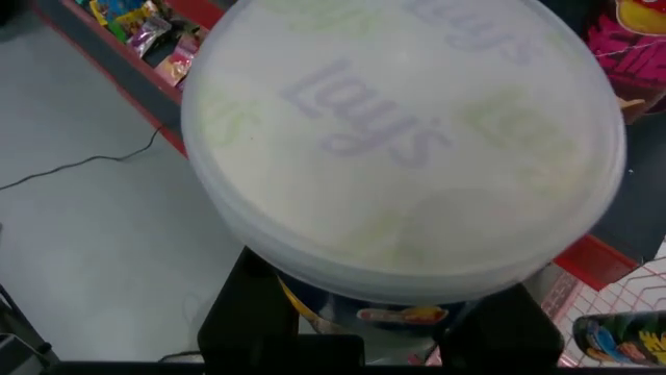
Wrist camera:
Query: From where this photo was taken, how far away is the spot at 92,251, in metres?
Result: 1.28
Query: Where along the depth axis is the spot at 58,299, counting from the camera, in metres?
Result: 1.21
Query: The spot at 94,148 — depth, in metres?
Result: 1.45
